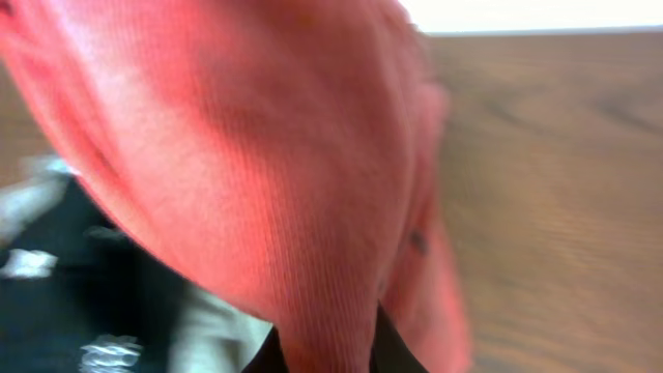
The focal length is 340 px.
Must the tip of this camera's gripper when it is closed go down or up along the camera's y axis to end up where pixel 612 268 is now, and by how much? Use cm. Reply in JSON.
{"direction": "down", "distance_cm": 3.7}

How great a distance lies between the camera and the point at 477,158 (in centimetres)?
33.7

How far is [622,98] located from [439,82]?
0.178 metres

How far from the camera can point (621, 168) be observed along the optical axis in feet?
1.027

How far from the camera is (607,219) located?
0.988 ft

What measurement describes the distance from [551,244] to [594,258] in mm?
35

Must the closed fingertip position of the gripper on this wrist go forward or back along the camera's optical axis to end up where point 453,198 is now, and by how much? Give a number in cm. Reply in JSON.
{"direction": "forward", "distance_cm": 23.3}

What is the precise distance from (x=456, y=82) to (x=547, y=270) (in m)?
0.210

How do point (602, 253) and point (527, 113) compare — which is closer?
point (602, 253)

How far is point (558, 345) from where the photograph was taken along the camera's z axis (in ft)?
0.906

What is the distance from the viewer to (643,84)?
1.101 feet

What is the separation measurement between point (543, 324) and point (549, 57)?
275 millimetres

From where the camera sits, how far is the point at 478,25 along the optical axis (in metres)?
0.384

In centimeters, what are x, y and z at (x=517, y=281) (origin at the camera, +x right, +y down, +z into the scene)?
(16.3, 8.3, 29.6)

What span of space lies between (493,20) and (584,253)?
0.263 m

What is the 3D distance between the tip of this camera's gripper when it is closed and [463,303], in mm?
243

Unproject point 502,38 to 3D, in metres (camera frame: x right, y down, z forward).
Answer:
(0.191, -0.167, 0.377)

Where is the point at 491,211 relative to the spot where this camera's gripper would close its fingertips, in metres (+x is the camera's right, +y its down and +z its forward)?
(0.151, -0.010, 0.223)

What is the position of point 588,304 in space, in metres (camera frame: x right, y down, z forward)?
(0.216, 0.099, 0.282)

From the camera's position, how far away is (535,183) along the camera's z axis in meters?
0.321

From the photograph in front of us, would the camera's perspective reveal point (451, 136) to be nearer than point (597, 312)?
No

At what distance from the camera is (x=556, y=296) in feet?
0.943

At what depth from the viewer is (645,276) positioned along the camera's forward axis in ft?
0.927

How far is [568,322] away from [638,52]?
0.289 m

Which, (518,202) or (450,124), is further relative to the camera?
(450,124)
